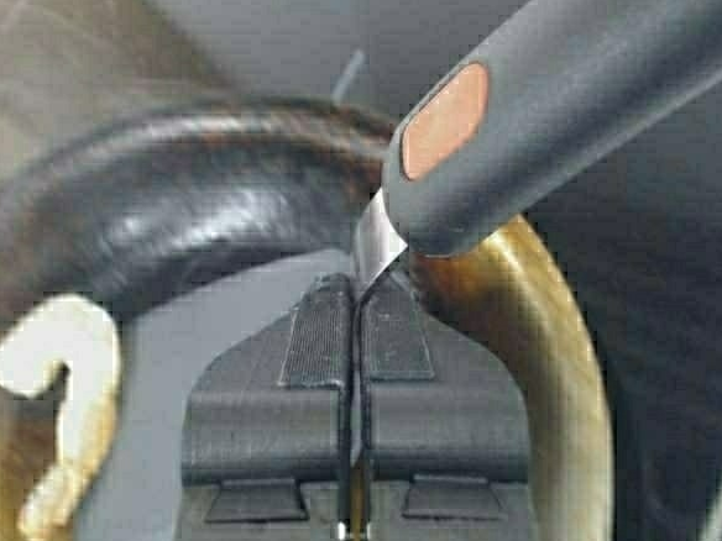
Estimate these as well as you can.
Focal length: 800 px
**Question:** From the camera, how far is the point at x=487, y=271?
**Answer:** Around 0.154 metres

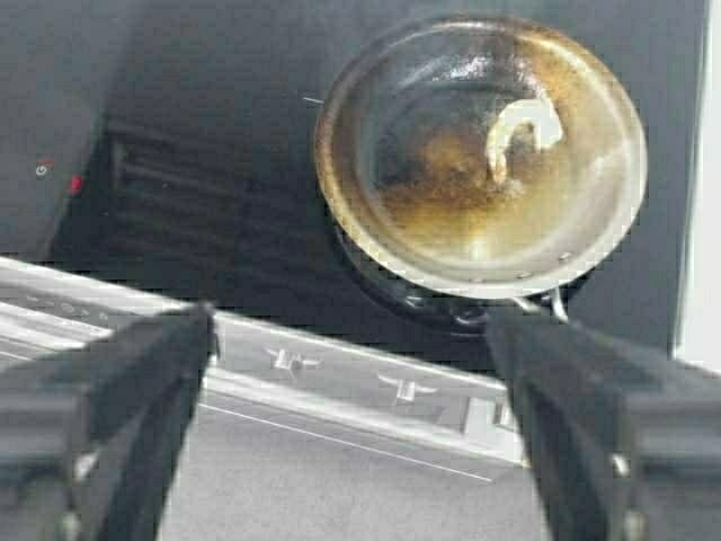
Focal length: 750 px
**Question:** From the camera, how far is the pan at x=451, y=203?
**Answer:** Around 0.469 metres

